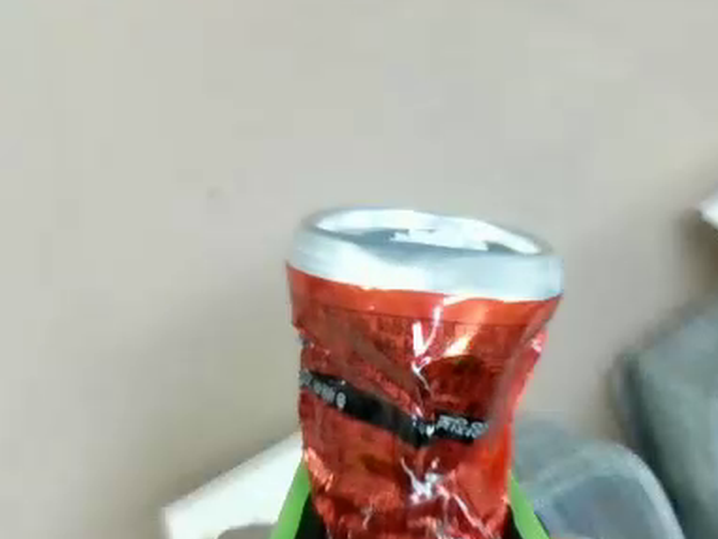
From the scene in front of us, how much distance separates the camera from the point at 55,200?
32.5cm

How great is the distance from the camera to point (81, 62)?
33.0cm

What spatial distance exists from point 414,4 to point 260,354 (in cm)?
20.5

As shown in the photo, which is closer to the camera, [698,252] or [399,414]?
[399,414]

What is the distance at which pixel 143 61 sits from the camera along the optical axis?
33.4 centimetres

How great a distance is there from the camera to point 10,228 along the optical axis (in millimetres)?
321

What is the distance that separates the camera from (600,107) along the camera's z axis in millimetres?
368

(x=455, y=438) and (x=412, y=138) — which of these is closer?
(x=455, y=438)

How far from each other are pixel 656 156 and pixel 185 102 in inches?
10.47

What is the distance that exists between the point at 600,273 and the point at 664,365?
0.067 metres

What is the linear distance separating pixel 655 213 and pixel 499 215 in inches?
3.87

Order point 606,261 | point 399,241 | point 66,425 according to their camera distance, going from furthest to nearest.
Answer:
1. point 606,261
2. point 66,425
3. point 399,241

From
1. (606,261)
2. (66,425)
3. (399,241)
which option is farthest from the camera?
(606,261)

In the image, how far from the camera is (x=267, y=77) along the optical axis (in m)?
0.343

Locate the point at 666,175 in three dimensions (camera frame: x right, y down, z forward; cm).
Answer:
(18.0, -5.8, 37.2)

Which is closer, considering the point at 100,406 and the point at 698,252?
the point at 100,406

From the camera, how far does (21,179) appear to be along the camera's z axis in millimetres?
323

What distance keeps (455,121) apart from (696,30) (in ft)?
0.596

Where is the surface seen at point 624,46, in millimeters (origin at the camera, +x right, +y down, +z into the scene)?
(158, -136, 373)

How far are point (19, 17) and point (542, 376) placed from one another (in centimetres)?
34.7

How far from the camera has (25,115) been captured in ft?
1.064

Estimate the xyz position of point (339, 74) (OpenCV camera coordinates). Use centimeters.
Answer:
(-1.0, -10.3, 34.8)

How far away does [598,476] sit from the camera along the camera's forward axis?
0.267 meters
